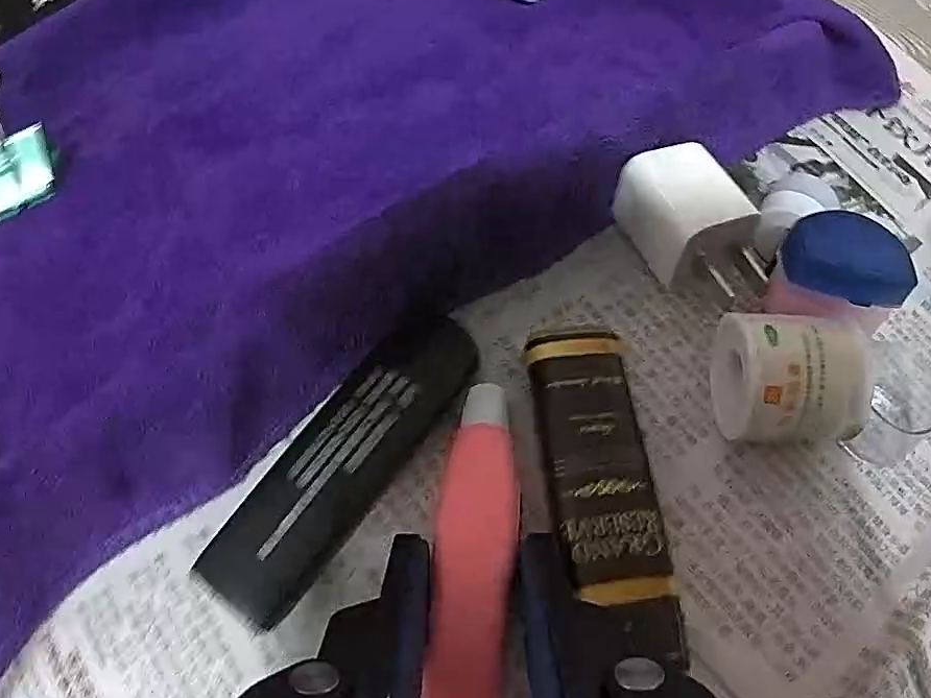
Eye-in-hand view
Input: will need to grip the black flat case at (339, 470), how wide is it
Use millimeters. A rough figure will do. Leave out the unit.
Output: 22
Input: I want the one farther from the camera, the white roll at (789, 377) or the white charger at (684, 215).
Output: white charger
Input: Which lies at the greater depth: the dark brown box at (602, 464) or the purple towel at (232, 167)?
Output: purple towel
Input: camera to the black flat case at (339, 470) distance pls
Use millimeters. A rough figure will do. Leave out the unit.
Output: 127
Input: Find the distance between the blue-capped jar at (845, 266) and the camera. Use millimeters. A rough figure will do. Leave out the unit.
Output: 126
